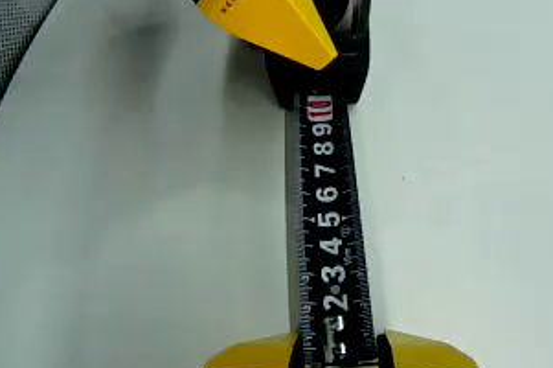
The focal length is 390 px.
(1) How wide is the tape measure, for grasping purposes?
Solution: 2.3 centimetres
